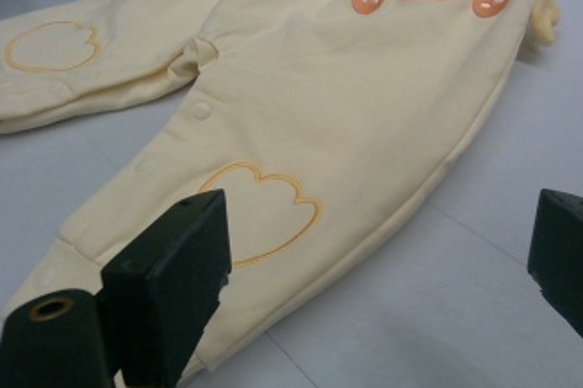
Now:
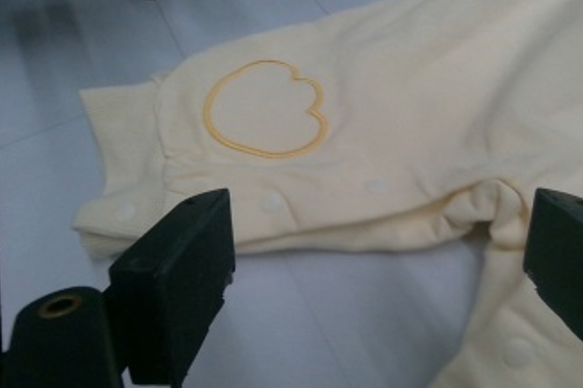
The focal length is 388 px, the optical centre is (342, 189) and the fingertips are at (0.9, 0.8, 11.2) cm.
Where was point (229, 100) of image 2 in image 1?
[25, 46]
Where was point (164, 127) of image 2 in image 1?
out of view
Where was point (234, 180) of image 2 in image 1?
[27, 81]
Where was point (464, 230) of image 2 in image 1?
[187, 76]
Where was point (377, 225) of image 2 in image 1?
[132, 86]
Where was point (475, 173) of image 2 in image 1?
[184, 40]
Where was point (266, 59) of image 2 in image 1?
[55, 21]
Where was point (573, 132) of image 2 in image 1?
[259, 16]
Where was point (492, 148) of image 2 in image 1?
[202, 30]
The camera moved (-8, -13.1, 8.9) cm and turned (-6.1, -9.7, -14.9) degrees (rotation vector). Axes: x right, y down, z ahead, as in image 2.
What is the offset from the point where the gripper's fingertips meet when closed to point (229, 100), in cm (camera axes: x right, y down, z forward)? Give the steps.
Same point in image 1: (25, 46)
Lens distortion: small
With the camera's turn undone = (25, 46) rotated by (6.1, 9.7, 14.9) degrees = (156, -50)
Shift in y = -50 - 100 = -150 px
Pixels from centre = -50 - 189 = -239 px
Depth = (focal length * move down - pixels from centre * move ahead) / shift = (388 * (-13.1) - (-239) * 8.9) / (-150) = (-5082.8 - (-2127.1)) / (-150) = -2955.7 / (-150) = 19.7 cm
Right of the camera = (x - centre x) * depth / focal length = (229 - 342) * 19.7 / 388 = -5.7 cm
Down from the camera = (y - centre y) * depth / focal length = (100 - 189) * 19.7 / 388 = -4.5 cm
Offset = (right, down, depth) - fingertips = (-5.7, -4.5, 19.7) - (0.9, 0.8, 11.2) = (-6.6, -5.3, 8.5) cm
Would the fingertips close on that exact spot? no
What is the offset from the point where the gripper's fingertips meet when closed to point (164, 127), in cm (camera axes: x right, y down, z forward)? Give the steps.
Same point in image 1: out of view, so can't triangulate
Depth by eye: about 17.5 cm
Right of the camera = (x - centre x) * depth / focal length = (164 - 342) * 17.5 / 388 = -8.0 cm
Down from the camera = (y - centre y) * depth / focal length = (127 - 189) * 17.5 / 388 = -2.8 cm
Offset = (right, down, depth) - fingertips = (-8.0, -2.8, 17.5) - (0.9, 0.8, 11.2) = (-8.9, -3.6, 6.3) cm
Would the fingertips close on that exact spot? no
